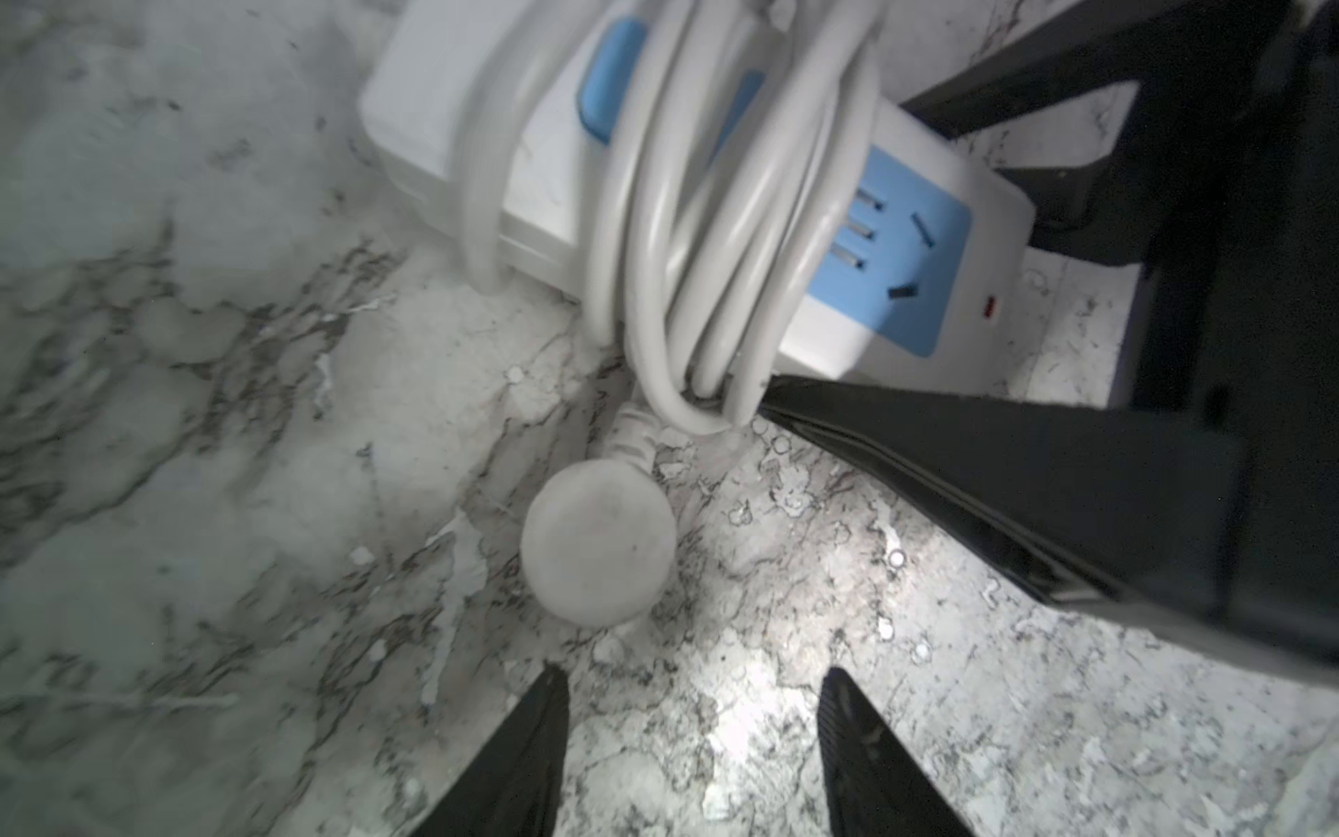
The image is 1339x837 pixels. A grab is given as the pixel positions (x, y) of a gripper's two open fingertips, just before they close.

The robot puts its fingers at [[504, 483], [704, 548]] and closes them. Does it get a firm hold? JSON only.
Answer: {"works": true}

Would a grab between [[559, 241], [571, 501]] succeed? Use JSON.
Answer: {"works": false, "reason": "finger_hits_object"}

